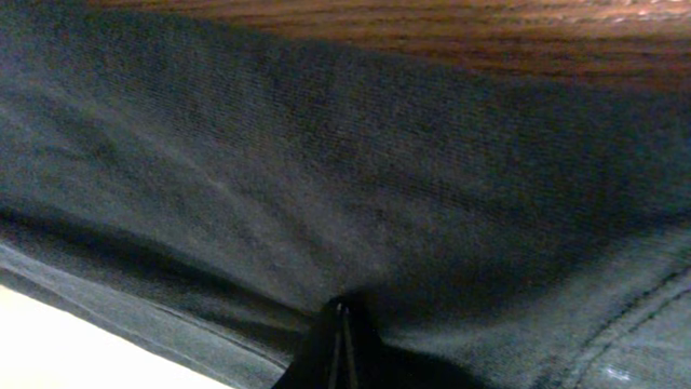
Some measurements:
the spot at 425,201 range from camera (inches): 2.8
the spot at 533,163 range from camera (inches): 2.4
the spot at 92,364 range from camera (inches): 6.5
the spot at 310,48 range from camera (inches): 2.8
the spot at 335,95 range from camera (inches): 2.7
